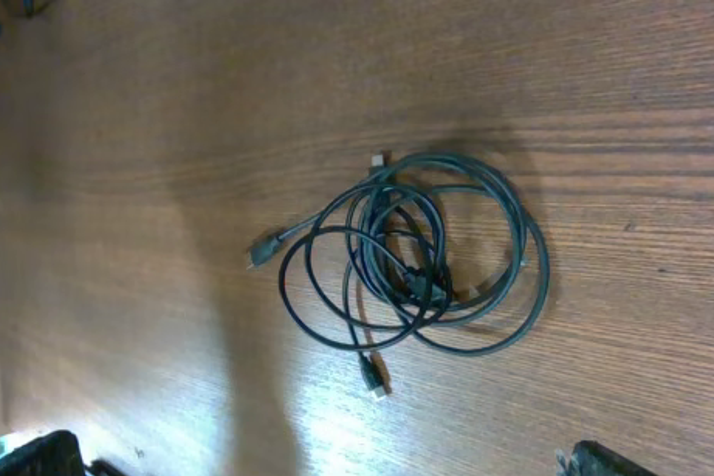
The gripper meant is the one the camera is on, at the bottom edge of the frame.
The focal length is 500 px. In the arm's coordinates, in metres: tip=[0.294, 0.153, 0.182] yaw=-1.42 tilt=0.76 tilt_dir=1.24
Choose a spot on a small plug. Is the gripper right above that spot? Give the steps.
Small plug: pixel (369, 369)
Where the gripper would land: (588, 322)
Error right in the picture ≈ -0.127 m
Error up in the picture ≈ -0.048 m
Picture right, in the arm's axes = (cos(yaw), sin(yaw)) = (cos(-1.42), sin(-1.42)) = (0.150, -0.989)
Picture up, in the arm's axes = (-sin(yaw), cos(yaw)) = (0.989, 0.150)
Move = error right * picture right + error up * picture up = -0.127 * (0.150, -0.989) + (-0.048) * (0.989, 0.150) = (-0.067, 0.118) m
Target = tip + move = (0.294, 0.153) + (-0.067, 0.118) = (0.227, 0.271) m
Distance to move = sqrt((-0.067)^2 + 0.118^2) = 0.136 m
Lined up (within 0.02 m)? 0.136 >= 0.02, so no
